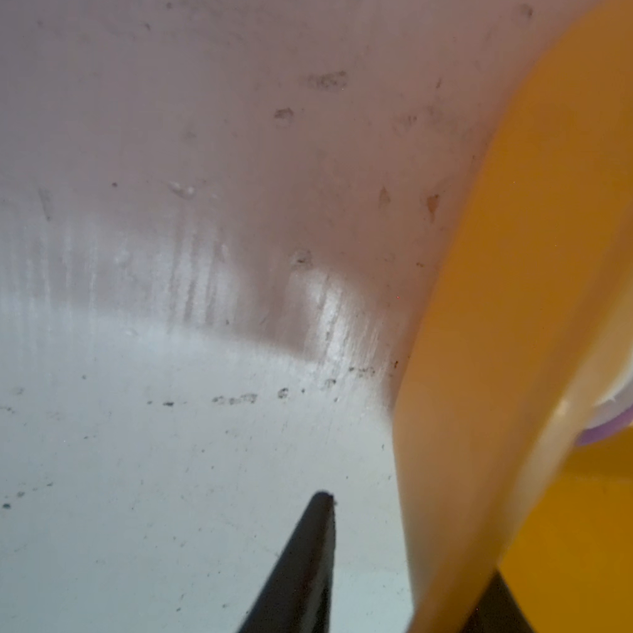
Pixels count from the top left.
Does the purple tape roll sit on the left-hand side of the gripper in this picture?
No

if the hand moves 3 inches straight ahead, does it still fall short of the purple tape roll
No

